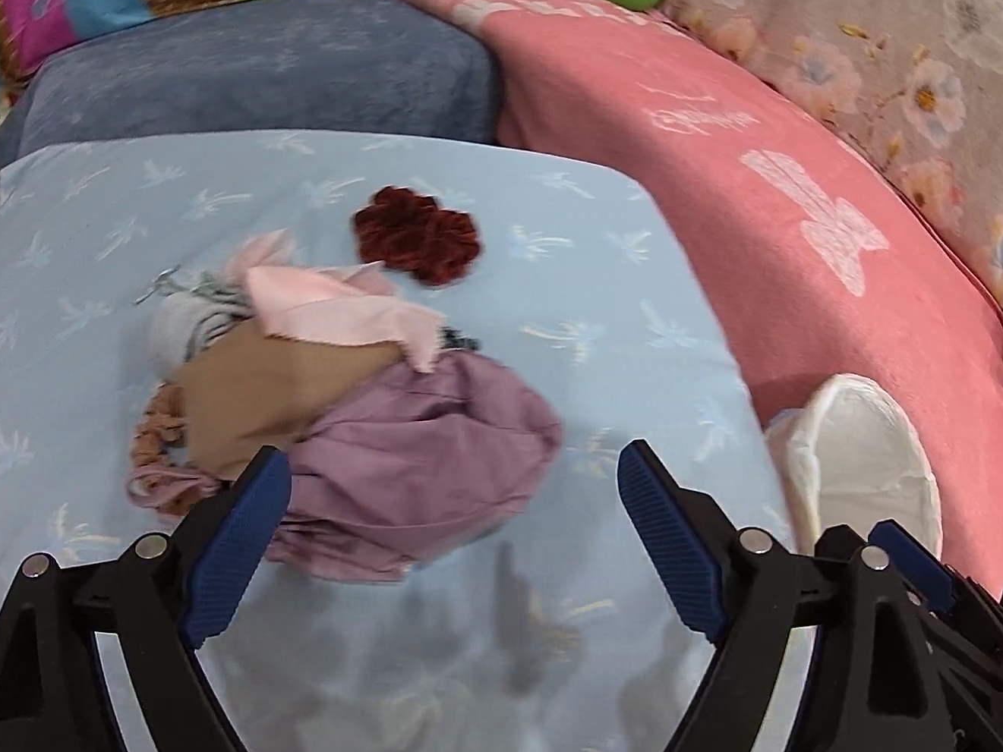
Question: Determine the length of the dark red scrunchie.
Options: 7.3 in | 3.5 in
Answer: 3.5 in

Question: Of the two, the blue-grey cushion and the dark red scrunchie, which one is farther back?
Options: the dark red scrunchie | the blue-grey cushion
Answer: the blue-grey cushion

Question: Judging from the image, how far is the blue-grey cushion seen at column 263, row 66 from the light blue sheet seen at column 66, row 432?
Options: 10.6 in | 19.6 in
Answer: 19.6 in

Question: Say the depth of the light blue sheet.
Options: 3.5 in | 7.6 in | 1.6 in
Answer: 7.6 in

